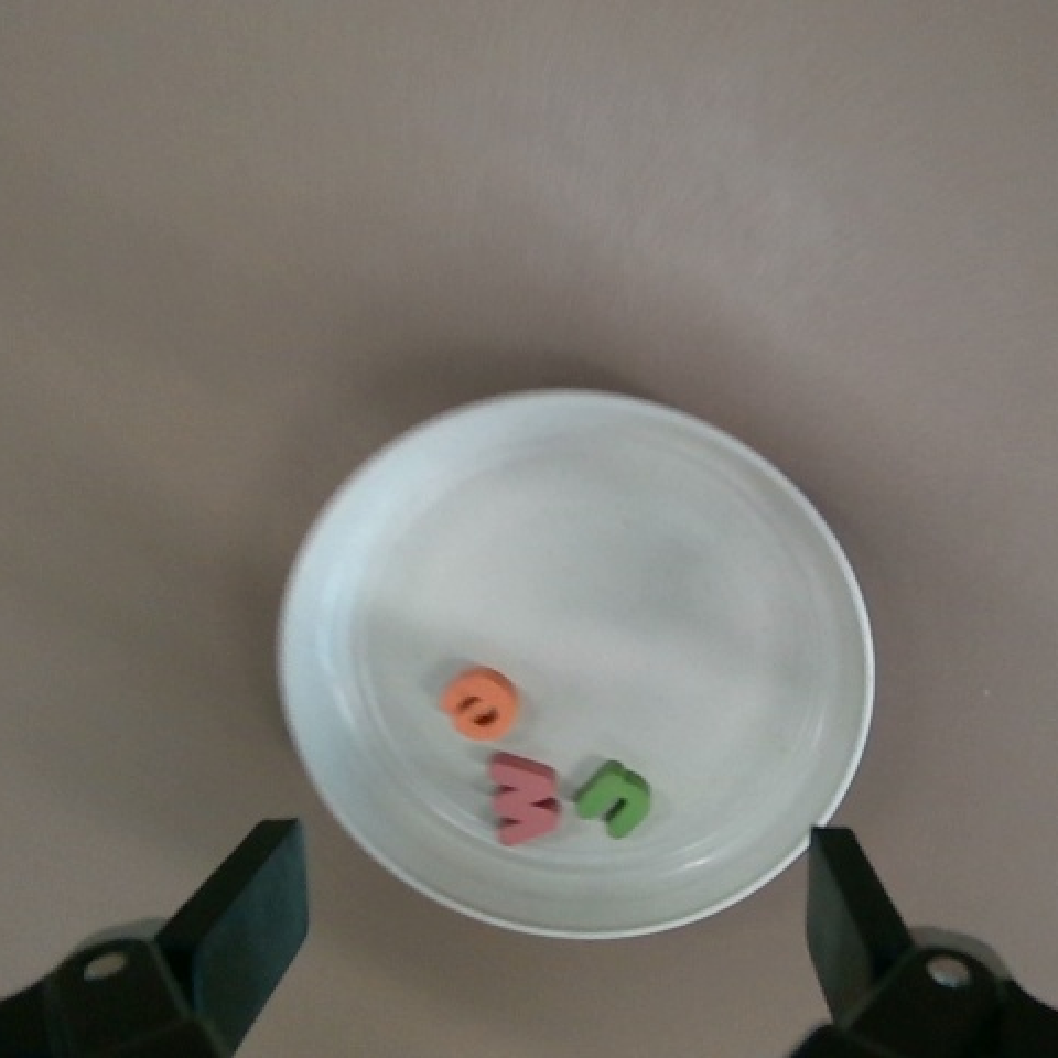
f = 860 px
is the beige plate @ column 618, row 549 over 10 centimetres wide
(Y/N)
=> Y
